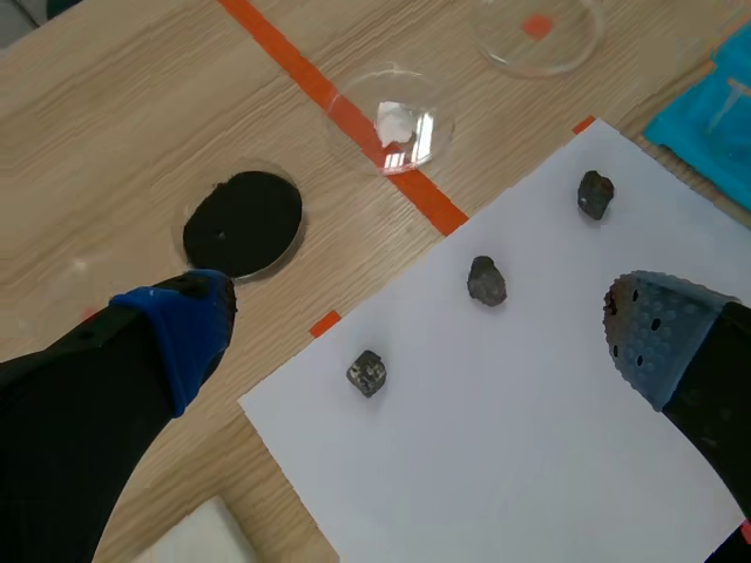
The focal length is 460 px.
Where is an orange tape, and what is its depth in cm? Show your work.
Pixel: (319, 329)
Endpoints: (312, 335), (337, 313)
Span in pixels = sqrt((337 - 312)**2 + (335 - 313)**2) = 33 px
Physical span ~ 2.0 cm
Depth = focal length * physical span / span in pixels = 460 * 2.0 / 33 = 27.9 cm
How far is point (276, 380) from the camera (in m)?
0.268
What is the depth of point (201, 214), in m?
0.313
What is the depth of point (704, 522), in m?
0.222
